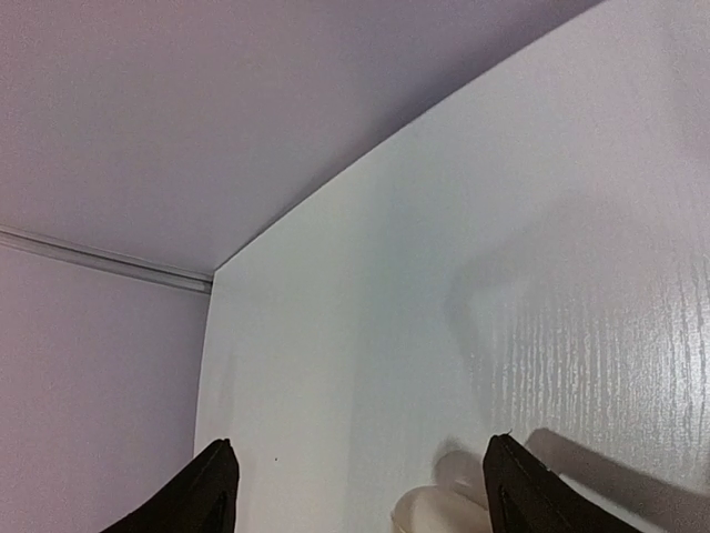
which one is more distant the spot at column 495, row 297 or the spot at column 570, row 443 the spot at column 495, row 297
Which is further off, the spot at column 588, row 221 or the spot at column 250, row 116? the spot at column 250, row 116
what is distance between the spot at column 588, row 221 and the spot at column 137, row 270 ~65.1 centimeters
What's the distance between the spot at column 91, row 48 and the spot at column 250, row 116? ~10.6 centimeters
